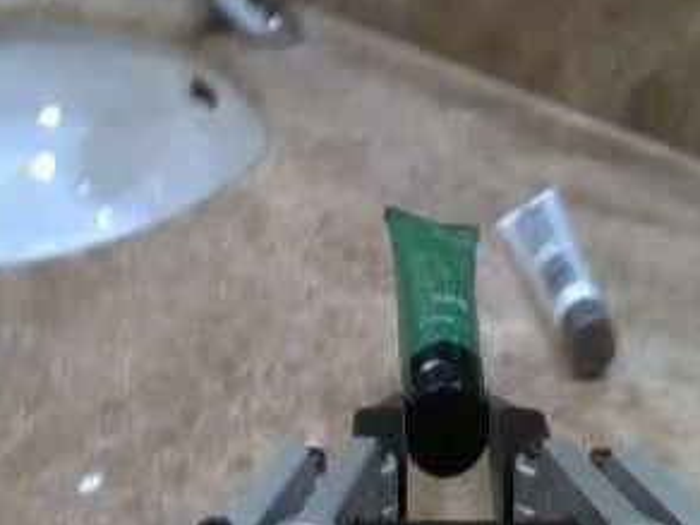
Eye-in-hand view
**Checking: how far is pixel (600,329) from my camera right now? Report lengths in m.**
0.322 m or so.

**Checking: how far is pixel (382,183) from my camera right now? Report lengths in m.**
0.467 m or so.

**Checking: how far is pixel (643,300) from my camera right now? Report lengths in m.**
0.367 m or so.

**Checking: how far is pixel (672,423) from my camera right now? Report lengths in m.**
0.301 m or so.

**Checking: how far is pixel (142,106) from my camera right now? Report lengths in m.**
0.645 m or so.

**Checking: how far is pixel (200,221) from my camera right now? Report lengths in m.**
0.428 m or so.

**Judge whether pixel (121,483) lies more than 0.6 m away from the camera. Yes or no?**
No

